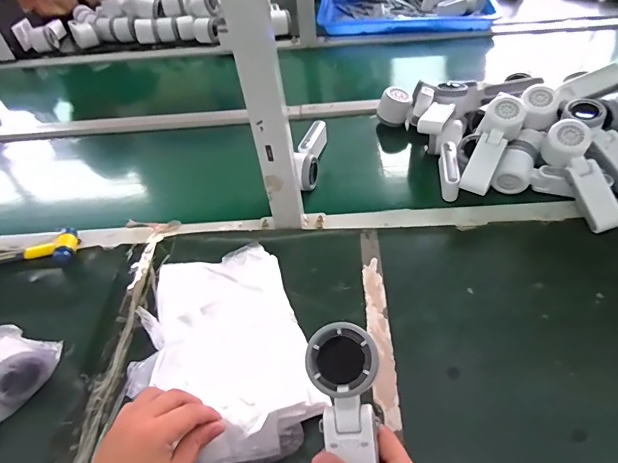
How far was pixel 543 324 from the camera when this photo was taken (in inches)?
18.81

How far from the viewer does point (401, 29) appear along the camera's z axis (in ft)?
3.662

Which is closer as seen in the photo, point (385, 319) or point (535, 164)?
point (385, 319)

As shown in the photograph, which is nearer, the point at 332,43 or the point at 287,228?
the point at 287,228

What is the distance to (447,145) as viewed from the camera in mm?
684

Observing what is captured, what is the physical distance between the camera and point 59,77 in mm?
1258

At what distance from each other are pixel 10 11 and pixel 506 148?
1.271m

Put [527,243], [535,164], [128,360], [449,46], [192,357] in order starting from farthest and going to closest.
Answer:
1. [449,46]
2. [535,164]
3. [527,243]
4. [128,360]
5. [192,357]

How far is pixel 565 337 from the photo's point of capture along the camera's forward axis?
18.16 inches

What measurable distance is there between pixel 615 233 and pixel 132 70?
132.6 centimetres

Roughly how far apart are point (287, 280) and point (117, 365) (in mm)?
223

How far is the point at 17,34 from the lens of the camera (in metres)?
1.193

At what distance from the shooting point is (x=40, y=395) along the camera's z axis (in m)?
0.495

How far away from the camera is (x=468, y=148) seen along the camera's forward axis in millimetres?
649

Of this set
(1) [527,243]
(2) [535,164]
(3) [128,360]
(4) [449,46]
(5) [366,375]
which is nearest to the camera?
(5) [366,375]

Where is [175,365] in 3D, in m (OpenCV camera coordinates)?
(-0.136, 0.139, 0.439)

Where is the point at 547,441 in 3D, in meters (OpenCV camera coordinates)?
(0.236, 0.208, 0.391)

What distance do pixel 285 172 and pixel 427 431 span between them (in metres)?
0.353

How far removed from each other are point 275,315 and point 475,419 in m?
0.244

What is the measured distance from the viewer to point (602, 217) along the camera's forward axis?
555 mm

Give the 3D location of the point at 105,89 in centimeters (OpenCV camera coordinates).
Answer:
(-62.4, -43.6, 139.0)

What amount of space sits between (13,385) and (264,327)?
27.4cm

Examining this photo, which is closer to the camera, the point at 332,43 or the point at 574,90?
the point at 574,90
